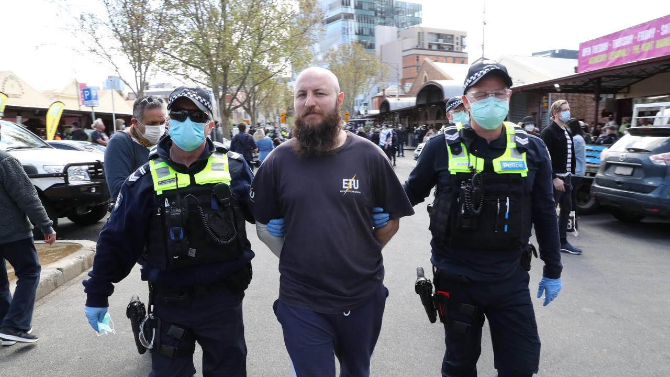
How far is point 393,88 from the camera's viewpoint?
242 feet

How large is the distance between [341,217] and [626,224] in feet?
25.2

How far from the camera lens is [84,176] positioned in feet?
23.4

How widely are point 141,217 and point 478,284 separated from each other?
1828 mm

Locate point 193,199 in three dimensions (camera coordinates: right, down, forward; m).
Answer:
(-0.74, 0.06, 2.29)

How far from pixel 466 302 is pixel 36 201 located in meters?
3.48

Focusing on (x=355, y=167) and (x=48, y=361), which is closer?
(x=355, y=167)

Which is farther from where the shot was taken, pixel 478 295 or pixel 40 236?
pixel 40 236

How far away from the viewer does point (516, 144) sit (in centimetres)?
242

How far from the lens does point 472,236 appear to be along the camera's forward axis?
7.78ft

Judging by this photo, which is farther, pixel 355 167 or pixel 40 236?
pixel 40 236

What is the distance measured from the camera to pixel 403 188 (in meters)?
2.37

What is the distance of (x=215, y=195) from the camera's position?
2328 millimetres

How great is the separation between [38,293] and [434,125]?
33.6 m

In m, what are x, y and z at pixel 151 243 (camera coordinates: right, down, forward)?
(-0.98, 0.29, 2.32)

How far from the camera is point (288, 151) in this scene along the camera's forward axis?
2.27m

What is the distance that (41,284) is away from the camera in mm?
4738

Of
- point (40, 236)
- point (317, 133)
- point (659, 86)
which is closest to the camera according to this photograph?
point (317, 133)

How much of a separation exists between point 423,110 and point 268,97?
20.8 metres

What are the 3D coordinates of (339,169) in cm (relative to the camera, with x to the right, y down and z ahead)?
(2, -9, 215)

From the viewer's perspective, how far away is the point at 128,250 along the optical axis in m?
2.33

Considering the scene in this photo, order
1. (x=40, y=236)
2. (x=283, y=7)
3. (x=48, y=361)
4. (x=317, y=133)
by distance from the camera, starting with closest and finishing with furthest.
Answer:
(x=317, y=133) → (x=48, y=361) → (x=40, y=236) → (x=283, y=7)

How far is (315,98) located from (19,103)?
2832 cm
